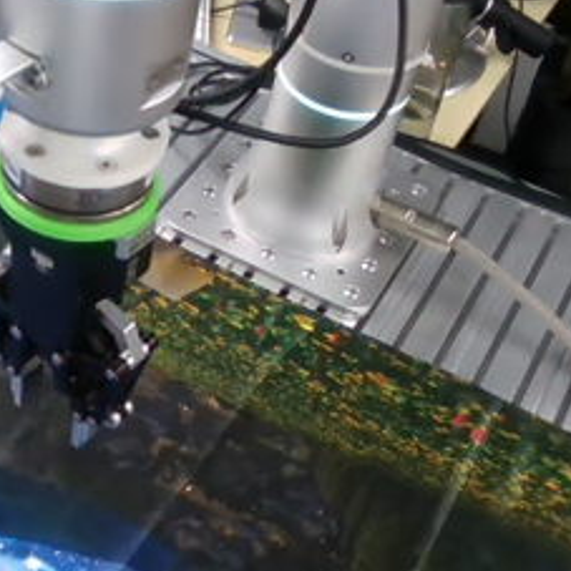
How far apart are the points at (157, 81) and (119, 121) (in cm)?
2.5
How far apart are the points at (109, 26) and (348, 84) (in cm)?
55.4
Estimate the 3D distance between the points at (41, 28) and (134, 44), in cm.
4.1
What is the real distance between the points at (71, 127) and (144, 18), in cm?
6.3
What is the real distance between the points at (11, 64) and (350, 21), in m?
0.524
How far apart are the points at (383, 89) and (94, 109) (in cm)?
55.7
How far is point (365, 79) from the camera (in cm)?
98.6
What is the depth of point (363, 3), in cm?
93.5
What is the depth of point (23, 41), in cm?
50.0
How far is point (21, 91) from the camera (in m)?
0.521
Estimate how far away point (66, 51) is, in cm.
49.5
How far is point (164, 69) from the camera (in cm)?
51.8
